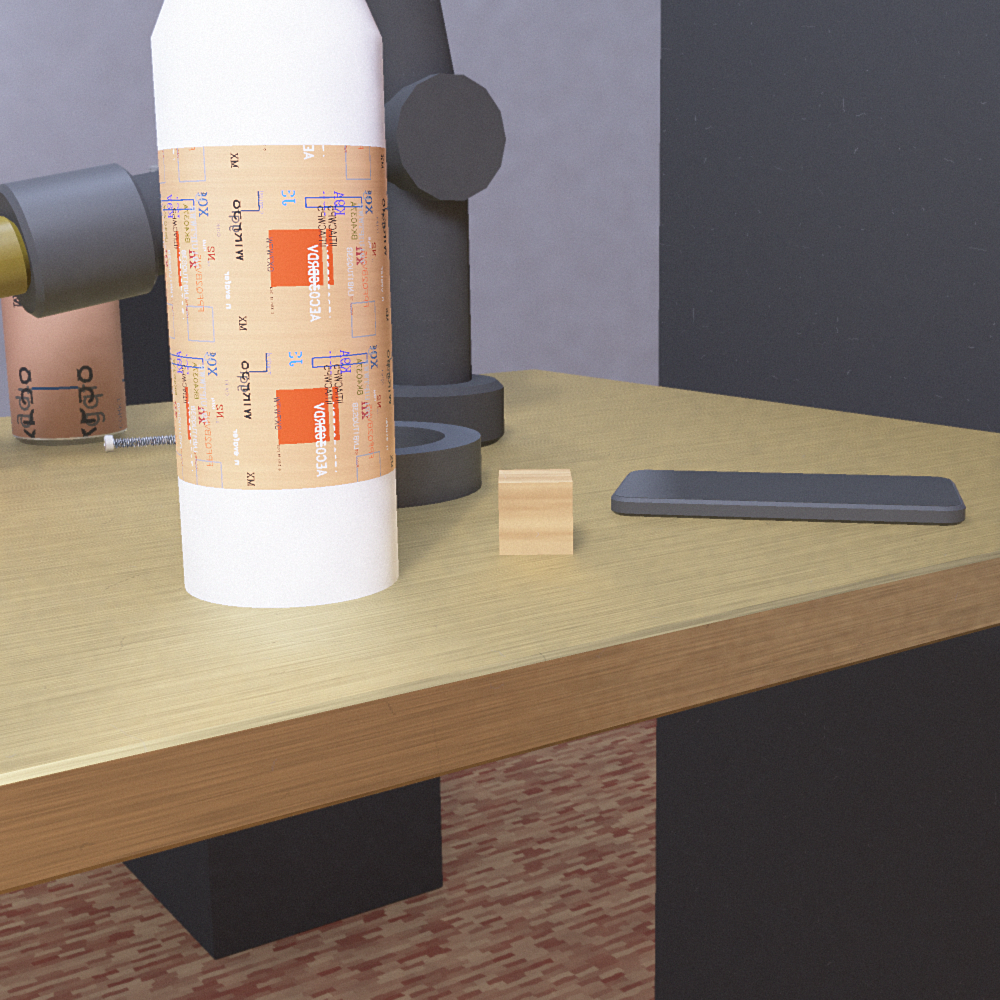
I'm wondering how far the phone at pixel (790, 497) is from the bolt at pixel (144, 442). Around 38.1 cm
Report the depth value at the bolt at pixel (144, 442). Around 80.1 cm
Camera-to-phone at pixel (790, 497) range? Around 60.1 cm
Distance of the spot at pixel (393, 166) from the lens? Around 75.3 cm
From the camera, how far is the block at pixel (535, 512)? Around 53.9 cm
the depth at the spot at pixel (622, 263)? Around 414.0 cm
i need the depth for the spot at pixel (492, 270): Around 398.9 cm
